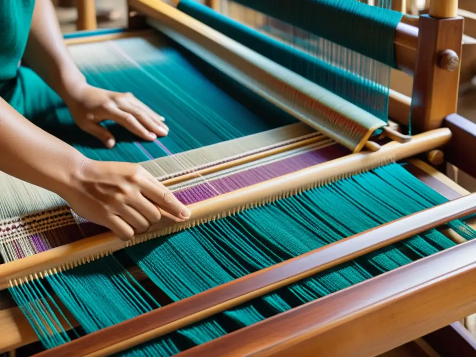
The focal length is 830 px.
In the comparison between the point at [294, 160] and the point at [425, 241], the closer to the camera is the point at [425, 241].
distance from the dark wooden upright at [436, 71] to the point at [425, 241] is roughly 0.3 meters
The camera is separated from the dark wooden upright at [436, 71] by 1.4 meters.
Between the point at [208, 209] and the point at [129, 55], the nearer to the camera turns out to be the point at [208, 209].
The distance of the point at [294, 160] from the point at [129, 55] is about 0.7 meters.
